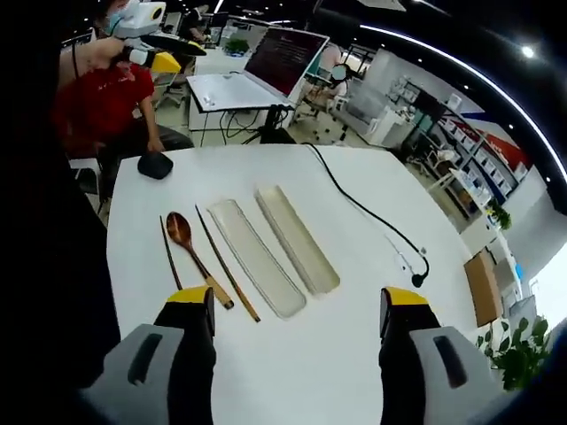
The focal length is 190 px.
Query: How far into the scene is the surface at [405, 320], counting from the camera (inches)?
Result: 3.0 inches.
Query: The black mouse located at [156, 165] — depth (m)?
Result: Close to 0.318 metres.
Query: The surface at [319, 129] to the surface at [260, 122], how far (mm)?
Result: About 992 millimetres apart.
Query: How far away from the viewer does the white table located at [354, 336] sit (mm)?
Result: Somewhere near 253 millimetres.
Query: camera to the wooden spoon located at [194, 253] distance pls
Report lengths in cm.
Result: About 26.0 centimetres.
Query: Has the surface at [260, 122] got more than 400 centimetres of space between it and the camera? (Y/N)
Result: N
